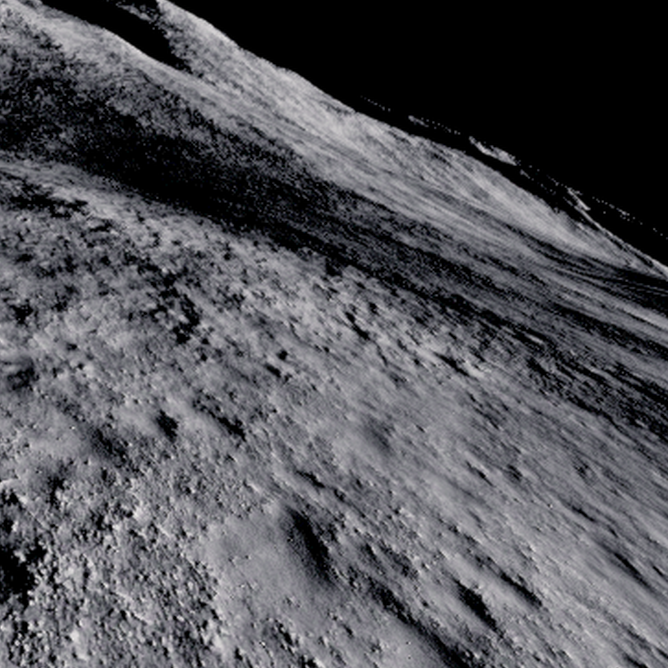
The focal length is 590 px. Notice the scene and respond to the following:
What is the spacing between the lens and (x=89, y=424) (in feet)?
22.5

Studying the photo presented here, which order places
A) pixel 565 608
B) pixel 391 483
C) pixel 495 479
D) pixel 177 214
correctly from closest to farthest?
pixel 565 608
pixel 391 483
pixel 495 479
pixel 177 214

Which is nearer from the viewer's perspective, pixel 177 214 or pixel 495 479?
pixel 495 479

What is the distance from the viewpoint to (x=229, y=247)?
26017 mm

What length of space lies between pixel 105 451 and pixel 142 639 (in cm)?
251

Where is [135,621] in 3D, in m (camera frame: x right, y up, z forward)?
(-1.52, -2.14, 4.57)

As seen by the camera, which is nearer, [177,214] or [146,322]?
[146,322]

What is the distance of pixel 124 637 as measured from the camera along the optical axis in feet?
14.4

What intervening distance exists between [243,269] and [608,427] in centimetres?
1275

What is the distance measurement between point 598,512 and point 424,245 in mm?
45055

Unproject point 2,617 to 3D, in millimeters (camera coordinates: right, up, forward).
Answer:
(-2293, -1931, 4062)

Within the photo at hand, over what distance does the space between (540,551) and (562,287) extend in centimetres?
5659

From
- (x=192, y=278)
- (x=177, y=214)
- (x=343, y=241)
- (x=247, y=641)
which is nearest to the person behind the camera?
(x=247, y=641)

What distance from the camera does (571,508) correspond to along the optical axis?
444 inches

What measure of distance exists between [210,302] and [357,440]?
6469 mm

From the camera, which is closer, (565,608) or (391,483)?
(565,608)

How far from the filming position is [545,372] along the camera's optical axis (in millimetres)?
23349

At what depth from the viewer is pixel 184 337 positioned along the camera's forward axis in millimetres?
11340

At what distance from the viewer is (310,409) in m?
10.4

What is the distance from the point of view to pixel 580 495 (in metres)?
12.1

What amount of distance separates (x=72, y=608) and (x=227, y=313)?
1031cm

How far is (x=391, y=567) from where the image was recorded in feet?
22.5

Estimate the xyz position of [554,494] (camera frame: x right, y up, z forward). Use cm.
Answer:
(396, -285, 1165)
